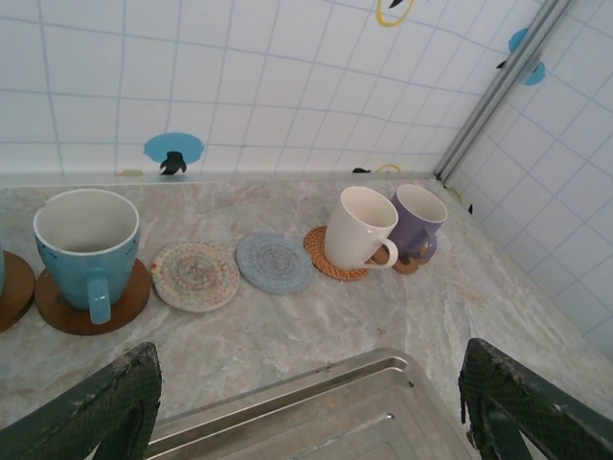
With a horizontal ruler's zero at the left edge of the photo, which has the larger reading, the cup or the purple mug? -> the purple mug
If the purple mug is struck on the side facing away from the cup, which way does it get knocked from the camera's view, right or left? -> left
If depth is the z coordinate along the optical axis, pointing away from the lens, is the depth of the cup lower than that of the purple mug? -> yes
